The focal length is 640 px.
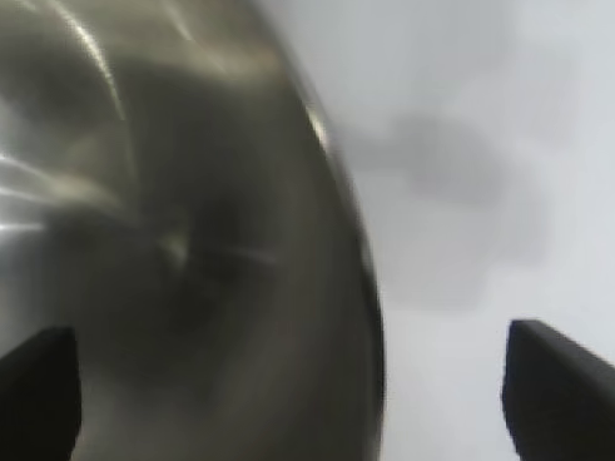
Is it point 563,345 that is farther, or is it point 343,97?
point 343,97

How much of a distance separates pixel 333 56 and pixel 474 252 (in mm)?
77

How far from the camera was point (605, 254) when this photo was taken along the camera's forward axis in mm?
199

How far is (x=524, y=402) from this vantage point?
11.7 centimetres

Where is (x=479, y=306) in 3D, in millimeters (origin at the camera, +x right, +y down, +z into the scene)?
(55, 24, 209)

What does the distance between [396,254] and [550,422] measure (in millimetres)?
107

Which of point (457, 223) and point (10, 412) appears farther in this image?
point (457, 223)

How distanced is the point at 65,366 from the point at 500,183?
14.0 cm

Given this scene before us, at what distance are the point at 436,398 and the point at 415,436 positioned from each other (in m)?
0.01

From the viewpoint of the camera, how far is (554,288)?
0.20 m

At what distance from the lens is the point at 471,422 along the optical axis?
0.22 meters

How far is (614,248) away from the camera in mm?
198

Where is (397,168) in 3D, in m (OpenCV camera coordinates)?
(0.029, -0.020, 0.208)

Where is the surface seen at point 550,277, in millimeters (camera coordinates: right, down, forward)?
(74, 14, 203)

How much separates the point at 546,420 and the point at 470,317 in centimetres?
10.2

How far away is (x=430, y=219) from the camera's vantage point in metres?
0.21

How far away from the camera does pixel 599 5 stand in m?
0.19

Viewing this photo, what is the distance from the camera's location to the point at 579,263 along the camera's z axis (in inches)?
7.89

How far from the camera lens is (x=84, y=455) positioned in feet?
0.72

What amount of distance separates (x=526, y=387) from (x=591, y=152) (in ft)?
0.34

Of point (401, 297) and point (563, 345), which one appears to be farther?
point (401, 297)
